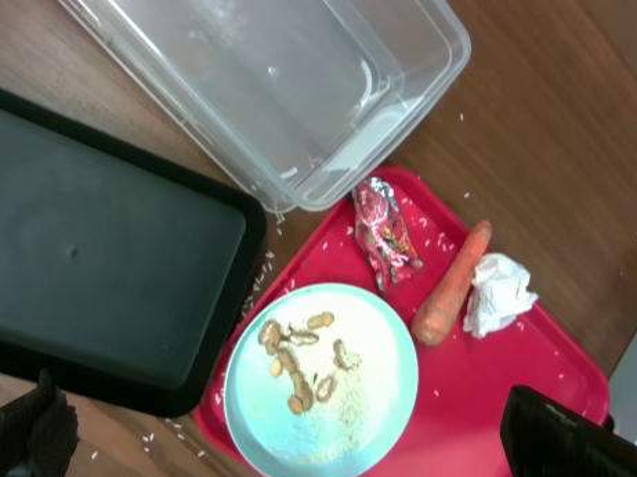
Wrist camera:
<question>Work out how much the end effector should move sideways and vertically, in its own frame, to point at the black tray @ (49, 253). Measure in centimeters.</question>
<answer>left by 18.6cm, down by 8.4cm</answer>
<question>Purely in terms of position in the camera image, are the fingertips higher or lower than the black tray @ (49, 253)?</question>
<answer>lower</answer>
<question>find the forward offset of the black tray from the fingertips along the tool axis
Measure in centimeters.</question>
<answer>24.0cm</answer>
